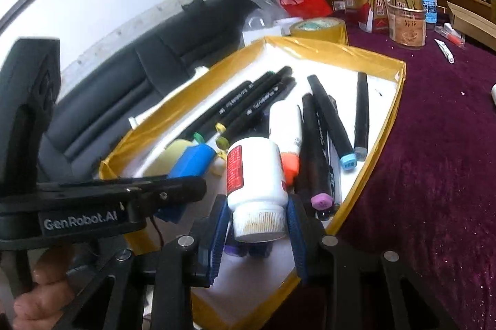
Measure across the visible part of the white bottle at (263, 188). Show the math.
Physical span ≈ 3.2 cm
Edge pixels: (227, 194), (285, 185)
Apparent span = √((285 - 227)² + (194 - 185)²) = 59 px
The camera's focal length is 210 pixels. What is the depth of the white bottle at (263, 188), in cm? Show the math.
Depth = focal length · physical span / apparent span = 210 · 3.2 / 59 = 11.4 cm
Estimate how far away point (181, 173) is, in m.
0.145
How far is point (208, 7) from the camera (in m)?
1.072
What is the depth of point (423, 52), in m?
0.270
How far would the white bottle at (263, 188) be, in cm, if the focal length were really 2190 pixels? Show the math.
Depth = focal length · physical span / apparent span = 2190 · 3.2 / 59 = 118.8 cm
